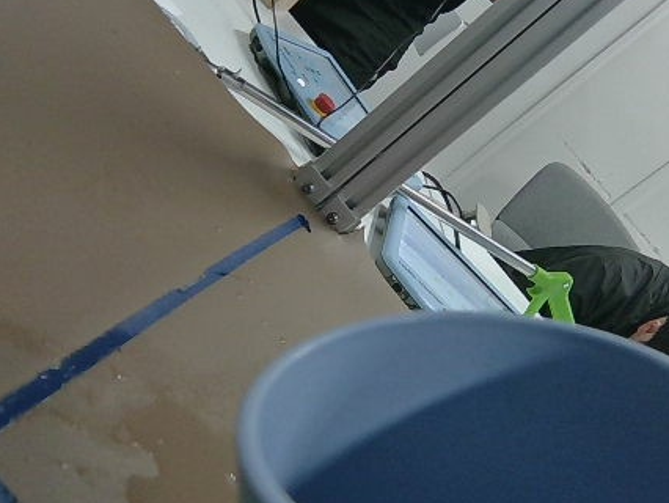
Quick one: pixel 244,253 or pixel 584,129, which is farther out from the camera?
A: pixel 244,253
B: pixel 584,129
B: pixel 584,129
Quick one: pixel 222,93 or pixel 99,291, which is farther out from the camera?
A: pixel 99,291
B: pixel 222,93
B: pixel 222,93
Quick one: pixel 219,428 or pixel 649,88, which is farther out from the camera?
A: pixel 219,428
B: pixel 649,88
B: pixel 649,88
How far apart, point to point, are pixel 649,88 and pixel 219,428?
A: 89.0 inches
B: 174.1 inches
A: 89.0 inches
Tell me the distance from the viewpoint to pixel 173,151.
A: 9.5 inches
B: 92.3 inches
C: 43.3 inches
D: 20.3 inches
D: 20.3 inches
